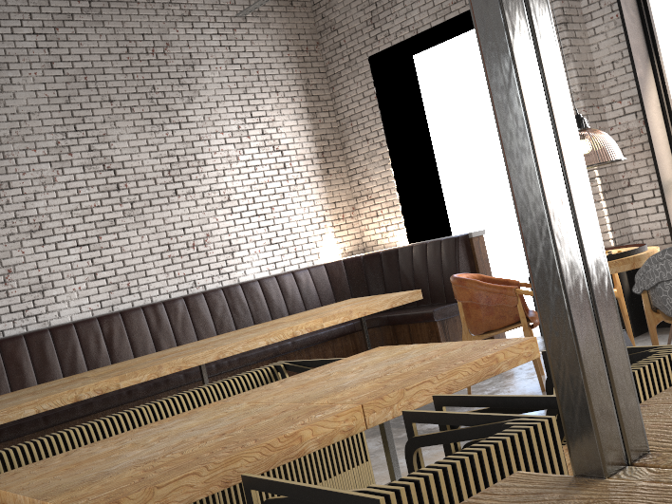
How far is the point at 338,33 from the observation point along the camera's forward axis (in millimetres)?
9923

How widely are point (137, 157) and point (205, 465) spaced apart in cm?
637

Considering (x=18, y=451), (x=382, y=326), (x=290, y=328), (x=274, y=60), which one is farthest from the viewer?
(x=274, y=60)

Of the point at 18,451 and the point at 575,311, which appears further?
the point at 18,451

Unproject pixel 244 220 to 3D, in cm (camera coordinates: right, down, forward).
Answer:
(-100, -34, 918)

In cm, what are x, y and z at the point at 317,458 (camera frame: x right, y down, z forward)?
(-9, 102, 422)

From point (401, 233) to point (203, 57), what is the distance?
2963 mm

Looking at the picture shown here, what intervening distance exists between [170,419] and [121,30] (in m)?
6.03

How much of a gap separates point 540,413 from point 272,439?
3080mm

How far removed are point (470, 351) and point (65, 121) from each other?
5760 mm

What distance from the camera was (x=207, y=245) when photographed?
885 centimetres

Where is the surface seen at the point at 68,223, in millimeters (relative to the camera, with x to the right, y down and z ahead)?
(-2513, -270, 7960)

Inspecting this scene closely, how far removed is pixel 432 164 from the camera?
10036 mm

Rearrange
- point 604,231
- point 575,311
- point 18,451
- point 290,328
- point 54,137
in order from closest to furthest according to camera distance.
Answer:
point 575,311
point 18,451
point 290,328
point 604,231
point 54,137

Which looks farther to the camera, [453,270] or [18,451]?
[453,270]

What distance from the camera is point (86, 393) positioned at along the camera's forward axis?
5.61m

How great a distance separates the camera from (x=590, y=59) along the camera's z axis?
7.39m

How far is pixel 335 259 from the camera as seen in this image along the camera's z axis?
32.5 feet

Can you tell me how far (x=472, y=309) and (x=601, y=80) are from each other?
272 centimetres

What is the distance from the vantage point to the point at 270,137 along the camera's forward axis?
955 cm

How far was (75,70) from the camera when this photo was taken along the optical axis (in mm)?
8184

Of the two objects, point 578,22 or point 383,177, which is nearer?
point 578,22

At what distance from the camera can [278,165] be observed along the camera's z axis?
31.4 feet
